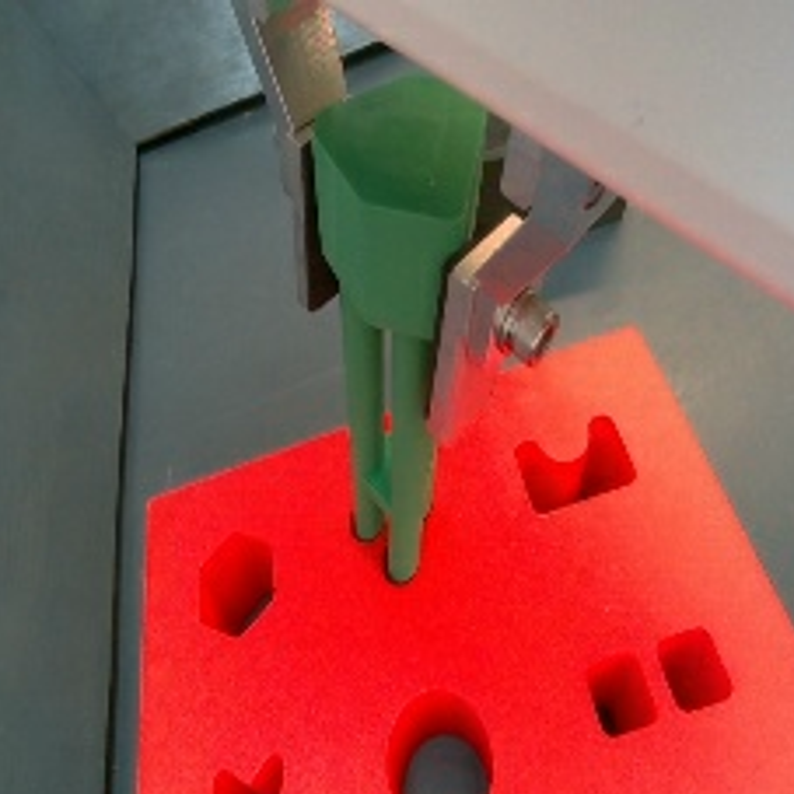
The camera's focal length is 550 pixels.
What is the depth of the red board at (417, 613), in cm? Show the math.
Actual size ~ 23.3 cm
Edge pixels: (148, 613), (781, 613)
Size in the image = 781 - 148 = 633 px
Depth = focal length * actual size / size in the image = 550 * 23.3 / 633 = 20.2 cm
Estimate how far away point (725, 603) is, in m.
0.19
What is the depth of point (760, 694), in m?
0.17
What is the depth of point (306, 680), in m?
0.20
